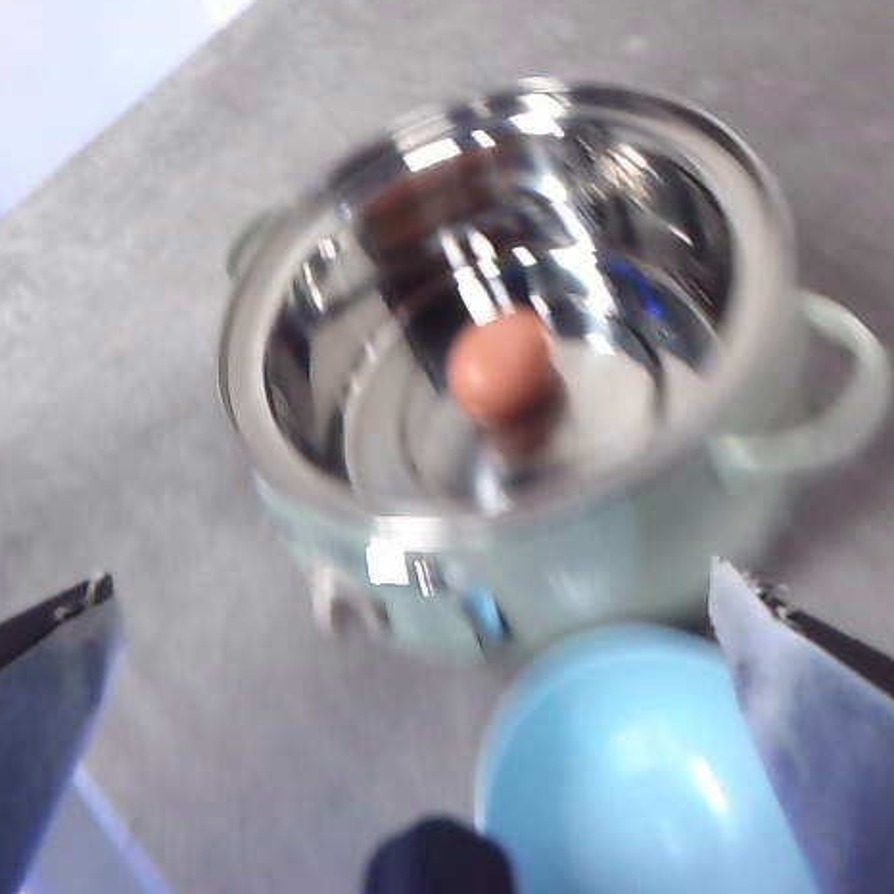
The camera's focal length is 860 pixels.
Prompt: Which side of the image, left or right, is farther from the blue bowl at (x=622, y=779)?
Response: left

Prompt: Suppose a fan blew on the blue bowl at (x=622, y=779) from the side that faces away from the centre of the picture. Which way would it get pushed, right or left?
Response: left

